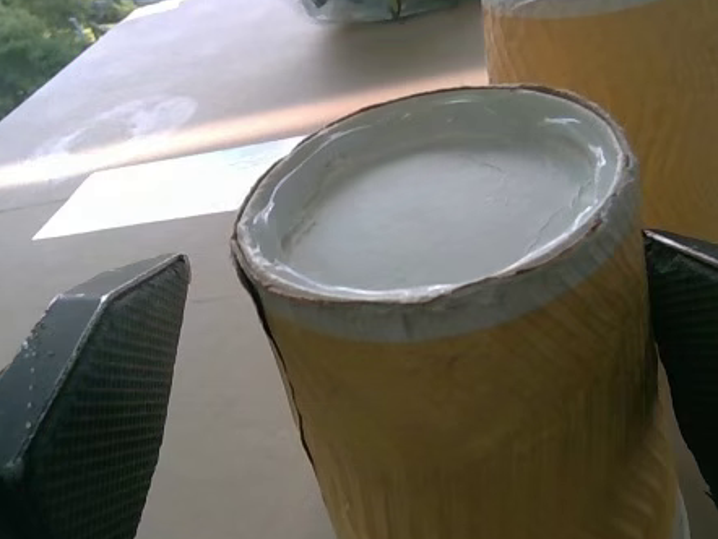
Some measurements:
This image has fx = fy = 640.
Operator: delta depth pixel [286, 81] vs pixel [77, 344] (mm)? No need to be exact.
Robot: 315
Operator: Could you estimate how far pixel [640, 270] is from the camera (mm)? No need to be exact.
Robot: 82
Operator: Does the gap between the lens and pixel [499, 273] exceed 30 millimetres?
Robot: yes
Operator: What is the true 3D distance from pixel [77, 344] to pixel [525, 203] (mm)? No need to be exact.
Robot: 55
